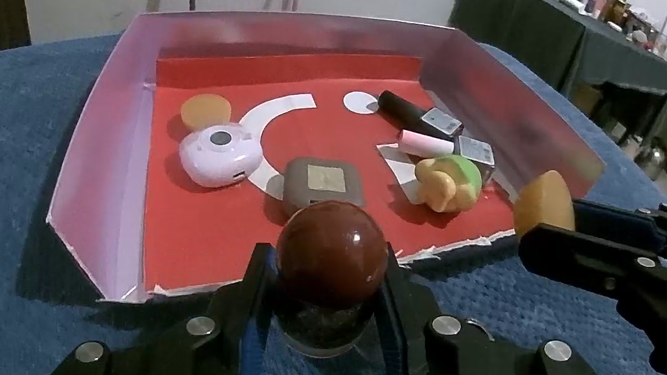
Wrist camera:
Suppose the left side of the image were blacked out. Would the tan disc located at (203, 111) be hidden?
Yes

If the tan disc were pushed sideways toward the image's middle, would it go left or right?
Right

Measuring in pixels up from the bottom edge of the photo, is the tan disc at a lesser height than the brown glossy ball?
No

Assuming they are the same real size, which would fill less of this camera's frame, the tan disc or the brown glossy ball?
The tan disc

